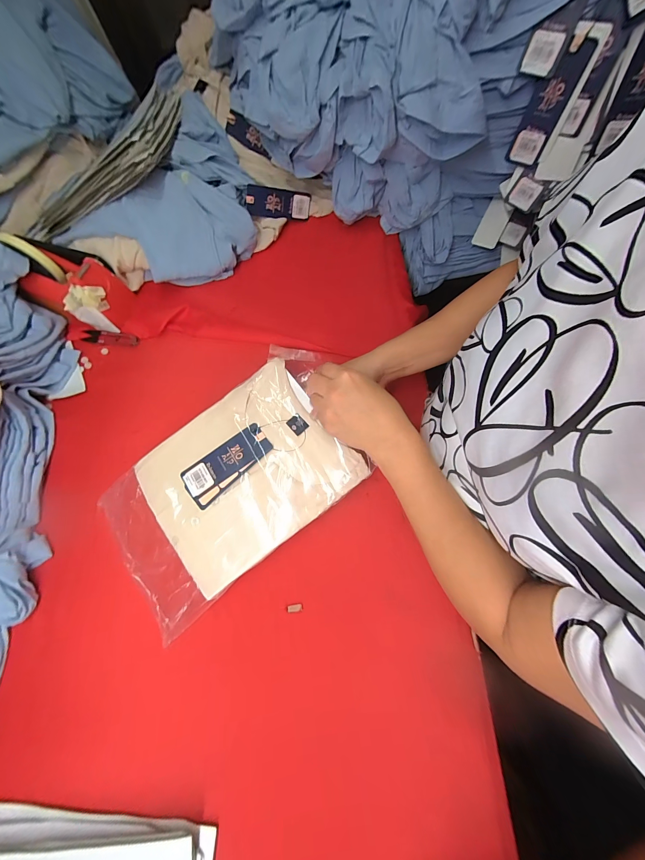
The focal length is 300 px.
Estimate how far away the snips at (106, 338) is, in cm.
51.4
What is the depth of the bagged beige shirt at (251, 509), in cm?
39.2
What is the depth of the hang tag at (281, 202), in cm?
55.2
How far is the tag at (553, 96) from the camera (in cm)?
39.7
